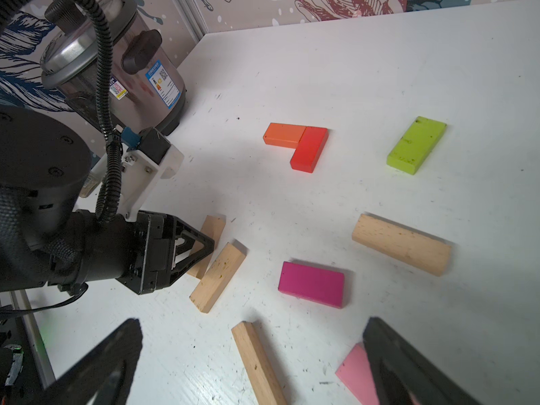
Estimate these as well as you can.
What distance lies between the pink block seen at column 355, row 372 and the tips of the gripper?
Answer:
13.8 cm.
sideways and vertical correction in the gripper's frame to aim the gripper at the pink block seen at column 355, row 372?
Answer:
Right 7.9 cm / down 10.5 cm.
